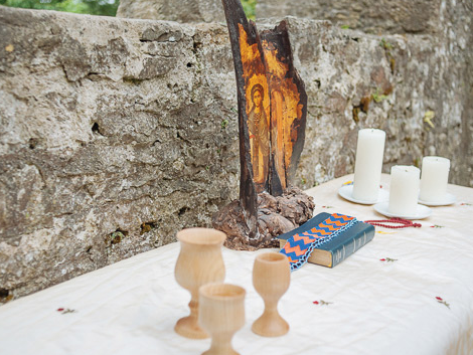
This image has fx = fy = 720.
Query: Guess how far the blue book is from the lens.
Result: 1.26 meters
Query: Guess how far the white pillar candle at (368, 165) is from the lens.
Result: 1.59 meters
Query: Guess how far the white ceramic plate at (413, 216) is from the lens.
Result: 1.48 meters
Query: Guess how far the carved wooden cup at (197, 272) is from the lens.
Result: 0.99 meters
Query: Guess how far pixel (307, 27) is from the lens.
Result: 1.70 meters
Query: Guess how far pixel (42, 55) is from the lens.
Result: 1.16 meters
Query: Quick sanity check: pixel (141, 95) more than 0.7 meters out from the camera?
Result: yes
